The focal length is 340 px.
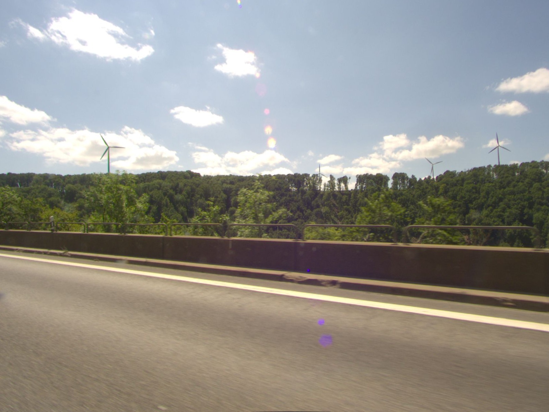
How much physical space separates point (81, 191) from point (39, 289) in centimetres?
2163

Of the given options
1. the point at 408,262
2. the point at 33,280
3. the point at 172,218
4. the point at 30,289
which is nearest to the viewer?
the point at 408,262

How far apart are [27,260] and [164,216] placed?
12270mm

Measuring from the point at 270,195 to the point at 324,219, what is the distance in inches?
120

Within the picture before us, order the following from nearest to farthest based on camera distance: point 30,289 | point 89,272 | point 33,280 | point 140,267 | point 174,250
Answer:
point 30,289 < point 33,280 < point 89,272 < point 140,267 < point 174,250

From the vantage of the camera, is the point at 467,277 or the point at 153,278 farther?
the point at 153,278

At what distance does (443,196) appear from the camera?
14014mm

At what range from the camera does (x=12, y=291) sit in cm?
707

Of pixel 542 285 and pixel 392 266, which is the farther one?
pixel 392 266

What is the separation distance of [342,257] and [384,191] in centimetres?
747

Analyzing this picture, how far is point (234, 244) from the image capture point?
30.8 ft

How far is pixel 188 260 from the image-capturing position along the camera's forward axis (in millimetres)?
10398

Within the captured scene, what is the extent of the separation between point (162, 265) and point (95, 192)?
64.5 ft

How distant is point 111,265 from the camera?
1049cm

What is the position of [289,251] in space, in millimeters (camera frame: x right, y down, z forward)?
(391, 1088, 8361)

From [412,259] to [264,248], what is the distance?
12.2 feet

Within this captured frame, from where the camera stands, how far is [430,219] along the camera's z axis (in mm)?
13619

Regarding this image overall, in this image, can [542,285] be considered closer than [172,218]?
Yes

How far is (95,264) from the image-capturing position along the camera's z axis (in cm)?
1072

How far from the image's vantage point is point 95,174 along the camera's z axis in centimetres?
2651

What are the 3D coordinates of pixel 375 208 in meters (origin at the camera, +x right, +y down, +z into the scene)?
(4.35, 0.11, 14.27)

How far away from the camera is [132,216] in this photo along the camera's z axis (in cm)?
2519

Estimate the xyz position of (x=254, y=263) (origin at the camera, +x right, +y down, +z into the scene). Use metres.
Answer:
(-0.53, 1.47, 8.95)
